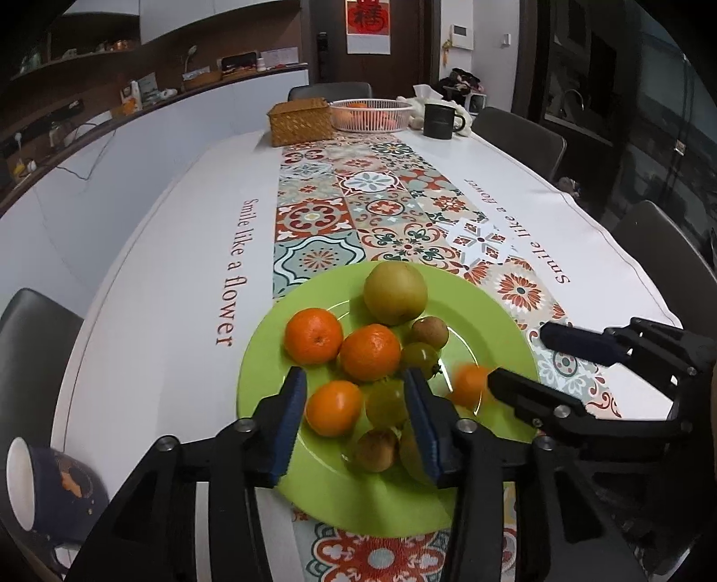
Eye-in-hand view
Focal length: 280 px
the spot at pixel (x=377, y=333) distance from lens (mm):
178
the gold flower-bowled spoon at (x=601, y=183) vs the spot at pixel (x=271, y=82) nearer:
Not in the image
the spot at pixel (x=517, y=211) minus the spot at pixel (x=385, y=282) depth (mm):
172
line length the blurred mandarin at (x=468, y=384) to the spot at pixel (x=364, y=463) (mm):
80
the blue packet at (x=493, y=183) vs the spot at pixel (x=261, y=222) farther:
Blue packet not visible
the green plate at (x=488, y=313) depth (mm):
213
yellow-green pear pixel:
(x=395, y=293)
